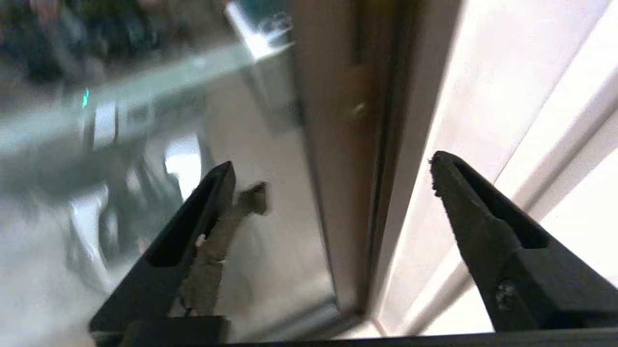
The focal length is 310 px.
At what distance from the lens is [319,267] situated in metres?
1.157

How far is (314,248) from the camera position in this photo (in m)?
1.188

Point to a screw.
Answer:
[359, 110]
